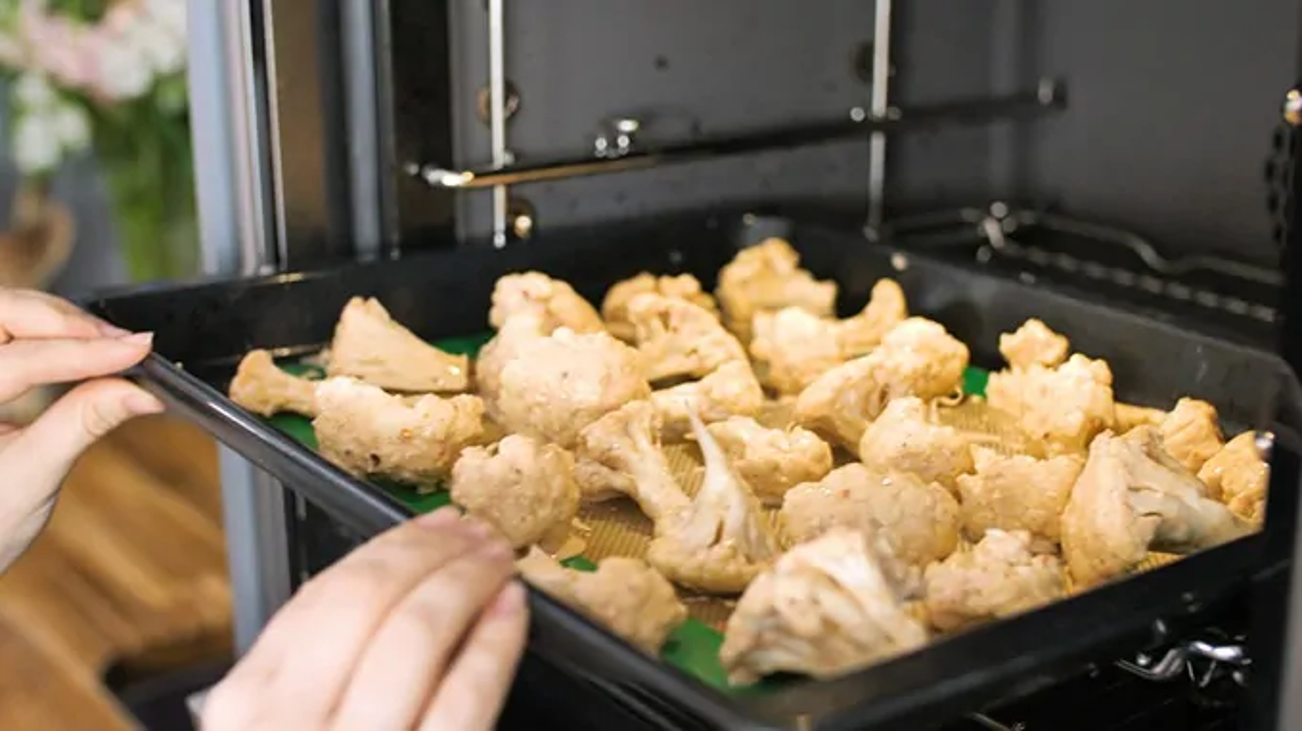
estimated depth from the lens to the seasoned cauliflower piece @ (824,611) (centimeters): 76.0
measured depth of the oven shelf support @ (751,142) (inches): 46.0
